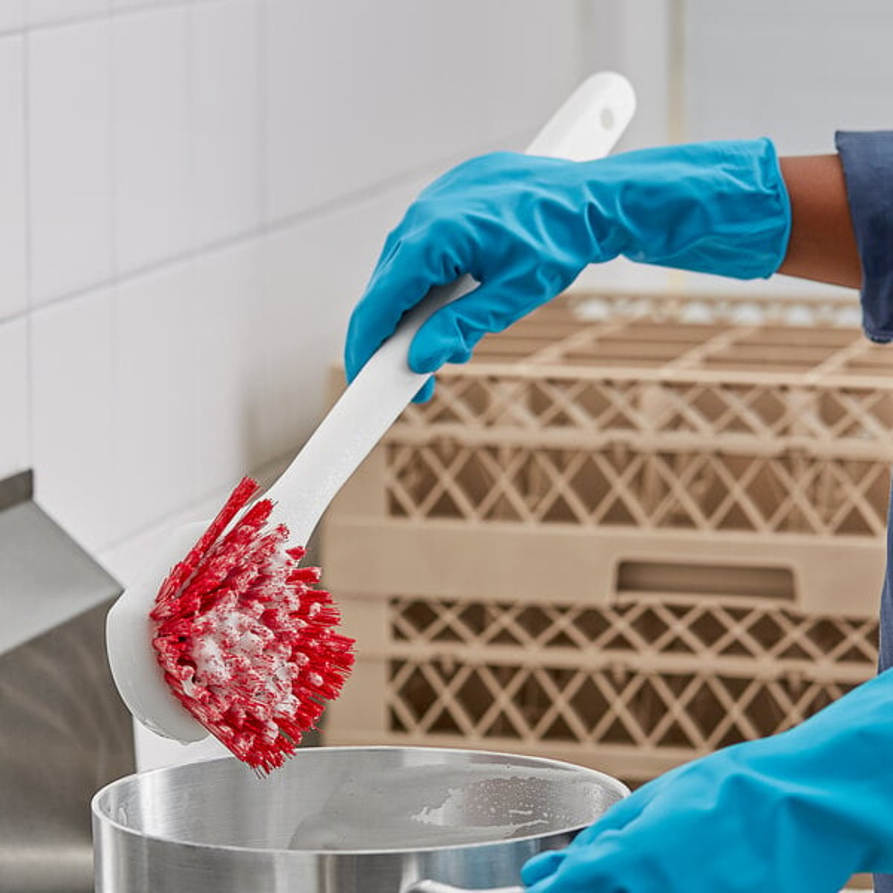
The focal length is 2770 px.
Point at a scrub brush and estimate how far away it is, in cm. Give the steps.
Location: (250, 567)
Endpoints: (167, 734), (602, 73)
Apparent span = √((602 - 167)² + (734 - 73)²) = 791 px
Actual span ≈ 34.8 cm
Distance from the camera = focal length × actual span / apparent span = 2770 × 34.8 / 791 = 121.9 cm
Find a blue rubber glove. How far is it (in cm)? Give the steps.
Location: (566, 235)
Endpoints: (357, 304), (780, 179)
Apparent span = √((780 - 357)² + (304 - 179)²) = 441 px
Actual span ≈ 23.4 cm
Distance from the camera = focal length × actual span / apparent span = 2770 × 23.4 / 441 = 147.0 cm
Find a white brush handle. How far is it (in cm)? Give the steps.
Location: (392, 368)
Endpoints: (280, 520), (619, 78)
Apparent span = √((619 - 280)² + (520 - 78)²) = 557 px
Actual span ≈ 26.4 cm
Distance from the camera = focal length × actual span / apparent span = 2770 × 26.4 / 557 = 131.3 cm
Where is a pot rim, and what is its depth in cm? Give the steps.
Location: (375, 852)
Endpoints: (94, 820), (625, 794)
Apparent span = √((625 - 94)² + (820 - 794)²) = 532 px
Actual span ≈ 23.0 cm
Distance from the camera = focal length × actual span / apparent span = 2770 × 23.0 / 532 = 119.8 cm
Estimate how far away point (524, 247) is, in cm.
142.6
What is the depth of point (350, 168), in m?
2.159
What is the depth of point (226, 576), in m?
1.210
